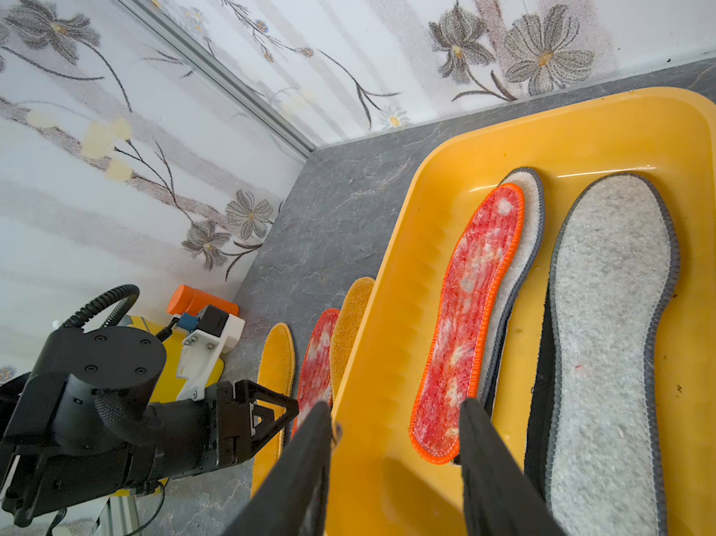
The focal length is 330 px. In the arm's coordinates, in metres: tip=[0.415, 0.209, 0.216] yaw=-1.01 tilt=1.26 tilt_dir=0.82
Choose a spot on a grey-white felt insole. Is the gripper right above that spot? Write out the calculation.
Grey-white felt insole: at (615, 259)
Spot straight below the gripper: (574, 485)
Offset right in the image ~ 0.071 m
Offset up in the image ~ 0.127 m
Image right, in the arm's axes = (cos(yaw), sin(yaw)) = (cos(-1.01), sin(-1.01)) = (0.532, -0.847)
Image up, in the arm's axes = (-sin(yaw), cos(yaw)) = (0.847, 0.532)
Move = offset right * image right + offset up * image up = 0.071 * (0.532, -0.847) + 0.127 * (0.847, 0.532) = (0.145, 0.007) m
Goal = tip + move = (0.415, 0.209) + (0.145, 0.007) = (0.560, 0.216) m
Length of the move = sqrt(0.145**2 + 0.007**2) = 0.145 m
Lined up (within 0.02 m)? 0.145 >= 0.02, so no
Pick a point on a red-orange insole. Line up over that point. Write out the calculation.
Red-orange insole: at (488, 243)
Spot straight below the gripper: (574, 485)
Offset right in the image ~ -0.016 m
Offset up in the image ~ 0.176 m
Image right, in the arm's axes = (cos(yaw), sin(yaw)) = (cos(-1.01), sin(-1.01)) = (0.532, -0.847)
Image up, in the arm's axes = (-sin(yaw), cos(yaw)) = (0.847, 0.532)
Move = offset right * image right + offset up * image up = -0.016 * (0.532, -0.847) + 0.176 * (0.847, 0.532) = (0.141, 0.107) m
Goal = tip + move = (0.415, 0.209) + (0.141, 0.107) = (0.556, 0.316) m
Length of the move = sqrt(0.141**2 + 0.107**2) = 0.177 m
Lined up before the move (within 0.02 m)? 0.177 >= 0.02, so no
